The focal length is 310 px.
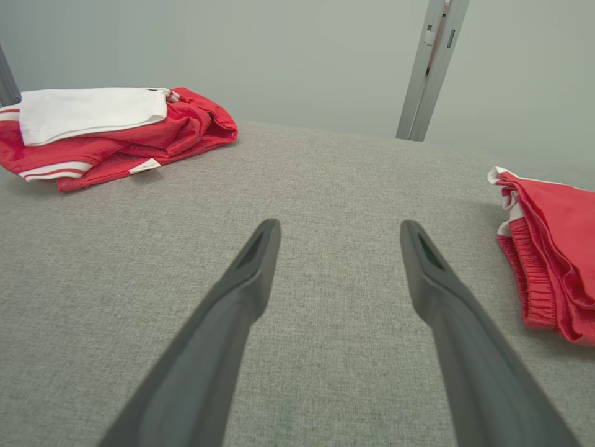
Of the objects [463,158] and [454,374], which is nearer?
[454,374]

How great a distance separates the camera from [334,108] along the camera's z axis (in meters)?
0.719

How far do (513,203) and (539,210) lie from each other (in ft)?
0.111

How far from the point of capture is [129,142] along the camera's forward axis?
32.6 centimetres

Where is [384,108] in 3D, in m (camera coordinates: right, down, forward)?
(0.210, -0.278, 0.702)

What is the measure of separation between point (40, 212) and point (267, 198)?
7.60 inches

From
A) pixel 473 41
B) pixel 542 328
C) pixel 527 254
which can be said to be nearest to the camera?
pixel 542 328

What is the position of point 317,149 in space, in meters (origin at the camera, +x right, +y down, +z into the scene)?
(0.025, -0.094, 0.381)

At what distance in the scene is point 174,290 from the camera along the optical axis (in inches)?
8.55

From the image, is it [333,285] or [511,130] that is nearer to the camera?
[333,285]

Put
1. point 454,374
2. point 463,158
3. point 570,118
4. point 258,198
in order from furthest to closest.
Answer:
point 570,118 > point 463,158 > point 258,198 > point 454,374

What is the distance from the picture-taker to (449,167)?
369mm

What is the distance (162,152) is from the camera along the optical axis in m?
0.334

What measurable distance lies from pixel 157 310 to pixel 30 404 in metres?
0.075

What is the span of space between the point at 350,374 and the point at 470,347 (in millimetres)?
134

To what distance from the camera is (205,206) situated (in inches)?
11.08

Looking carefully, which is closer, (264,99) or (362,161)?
(362,161)

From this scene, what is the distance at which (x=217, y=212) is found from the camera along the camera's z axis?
10.88 inches

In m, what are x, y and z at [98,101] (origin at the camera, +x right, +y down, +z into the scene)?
(-0.204, -0.126, 0.324)

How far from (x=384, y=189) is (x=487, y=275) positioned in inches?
5.14

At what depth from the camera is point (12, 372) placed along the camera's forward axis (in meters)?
0.179

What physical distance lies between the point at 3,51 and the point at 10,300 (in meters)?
0.866

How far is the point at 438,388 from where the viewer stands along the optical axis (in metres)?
0.172
